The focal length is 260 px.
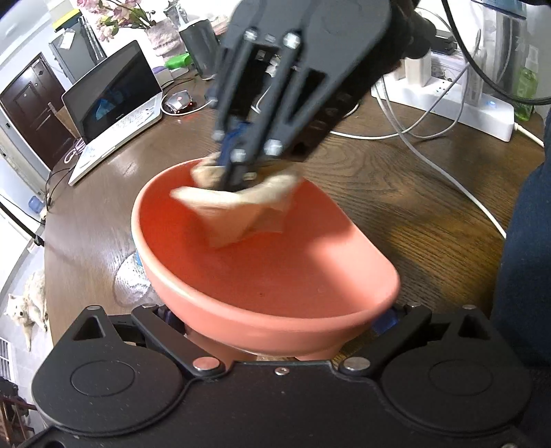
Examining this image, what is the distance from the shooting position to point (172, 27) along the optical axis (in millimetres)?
682

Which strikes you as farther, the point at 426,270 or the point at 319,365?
the point at 426,270

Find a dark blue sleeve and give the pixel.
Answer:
[523, 275]

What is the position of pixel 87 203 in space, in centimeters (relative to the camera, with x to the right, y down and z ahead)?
(-40.2, -4.9, 42.0)

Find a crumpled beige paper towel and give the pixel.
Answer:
(240, 214)

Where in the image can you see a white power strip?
(447, 100)

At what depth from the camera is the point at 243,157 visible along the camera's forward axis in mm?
122

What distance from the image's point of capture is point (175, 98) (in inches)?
19.12

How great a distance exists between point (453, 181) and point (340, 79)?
0.20 m

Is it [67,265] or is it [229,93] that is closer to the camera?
[229,93]

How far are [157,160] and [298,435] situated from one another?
458 millimetres

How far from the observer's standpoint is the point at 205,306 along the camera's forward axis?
3.03 inches

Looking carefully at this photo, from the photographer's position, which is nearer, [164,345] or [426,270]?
[164,345]

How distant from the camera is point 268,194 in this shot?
12.9cm

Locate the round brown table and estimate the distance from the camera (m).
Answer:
(395, 192), 0.231 m

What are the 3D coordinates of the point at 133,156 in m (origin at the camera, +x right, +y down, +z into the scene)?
(-0.310, -0.147, 0.457)

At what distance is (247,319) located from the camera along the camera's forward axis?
7.6 centimetres

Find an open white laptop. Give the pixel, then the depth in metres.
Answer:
(114, 107), 0.606 metres

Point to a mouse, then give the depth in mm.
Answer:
[179, 100], 480 mm

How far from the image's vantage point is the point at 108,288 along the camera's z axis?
26.9 centimetres

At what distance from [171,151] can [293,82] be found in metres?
0.38

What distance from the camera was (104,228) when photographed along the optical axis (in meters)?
0.34

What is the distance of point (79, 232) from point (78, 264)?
0.282 feet
